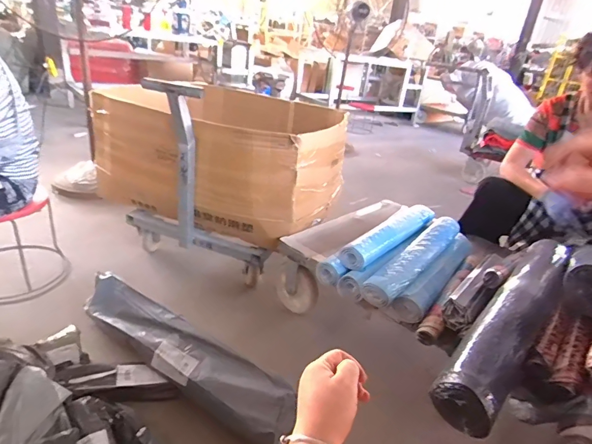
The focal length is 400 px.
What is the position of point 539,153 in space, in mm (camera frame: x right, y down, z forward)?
(947, -266, 1546)

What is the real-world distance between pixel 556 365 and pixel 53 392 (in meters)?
1.06

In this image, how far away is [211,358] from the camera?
1.07 metres

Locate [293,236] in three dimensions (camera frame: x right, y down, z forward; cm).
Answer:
(-1.0, 4.9, 139.7)

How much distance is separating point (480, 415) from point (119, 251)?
65.57 inches

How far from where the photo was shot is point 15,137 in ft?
4.19

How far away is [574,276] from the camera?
857 millimetres

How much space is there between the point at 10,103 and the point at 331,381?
1.35 meters

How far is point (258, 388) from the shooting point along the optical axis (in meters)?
1.00

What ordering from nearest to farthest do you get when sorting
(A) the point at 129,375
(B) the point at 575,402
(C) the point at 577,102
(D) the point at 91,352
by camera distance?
(B) the point at 575,402 < (A) the point at 129,375 < (D) the point at 91,352 < (C) the point at 577,102

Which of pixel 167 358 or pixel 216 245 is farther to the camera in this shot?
pixel 216 245

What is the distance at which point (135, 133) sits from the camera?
5.092ft

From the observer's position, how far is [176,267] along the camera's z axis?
175.4 centimetres

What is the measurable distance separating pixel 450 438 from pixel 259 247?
878mm

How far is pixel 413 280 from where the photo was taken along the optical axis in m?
1.08

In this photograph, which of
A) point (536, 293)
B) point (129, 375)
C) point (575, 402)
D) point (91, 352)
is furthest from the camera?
point (91, 352)

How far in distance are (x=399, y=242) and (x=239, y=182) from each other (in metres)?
0.58

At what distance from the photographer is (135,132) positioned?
61.06 inches

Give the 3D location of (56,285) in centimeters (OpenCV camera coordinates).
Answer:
(-88.9, 23.5, 147.6)

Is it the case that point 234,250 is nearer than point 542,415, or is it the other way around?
point 542,415

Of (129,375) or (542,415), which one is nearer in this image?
(542,415)

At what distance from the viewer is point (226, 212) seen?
1.47 m

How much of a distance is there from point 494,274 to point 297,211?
71.7 centimetres
